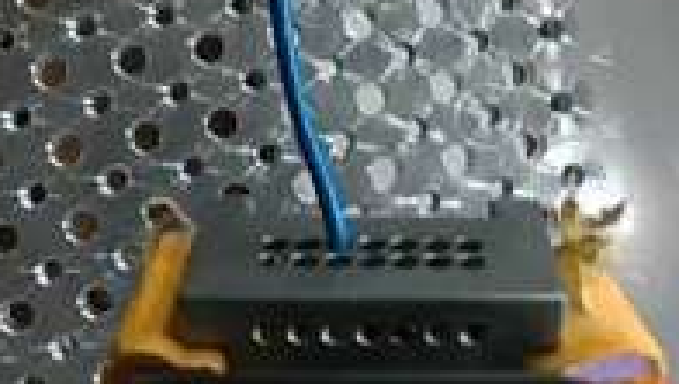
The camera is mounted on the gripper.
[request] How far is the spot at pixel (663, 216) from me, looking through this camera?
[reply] about 28.4cm
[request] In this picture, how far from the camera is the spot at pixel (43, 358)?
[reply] about 27.2cm
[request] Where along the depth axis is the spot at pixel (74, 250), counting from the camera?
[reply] about 27.1cm
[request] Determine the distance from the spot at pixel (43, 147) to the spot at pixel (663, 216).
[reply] about 16.6cm
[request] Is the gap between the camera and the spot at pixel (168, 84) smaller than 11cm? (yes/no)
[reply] no
